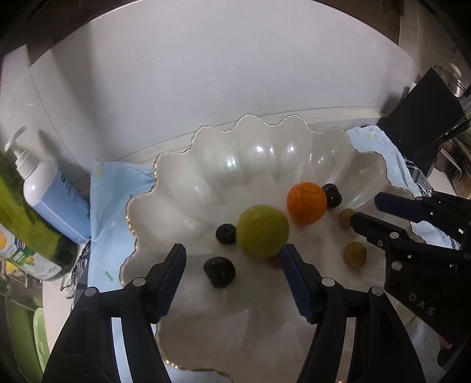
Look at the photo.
Operator: If you measured straight from the light blue cloth seen at 112,188 to the small yellow-green fruit seen at 347,217 with a ruler, what would you get?
Robot: ~11.3 inches
Operator: If you measured straight from the green apple seen at 262,231 to the orange seen at 307,202 with a ruler, what would you get?
Robot: ~2.4 inches
Operator: Jaw opening for the green apple seen at 262,231?
Robot: ~1.8 inches
Operator: how far away is the green apple seen at 262,231 from the camera in this shot
Robot: ~5.5 inches
Operator: I'd like to know which is nearer the camera: the orange seen at 307,202 or the white scalloped bowl seen at 265,153.
Robot: the orange
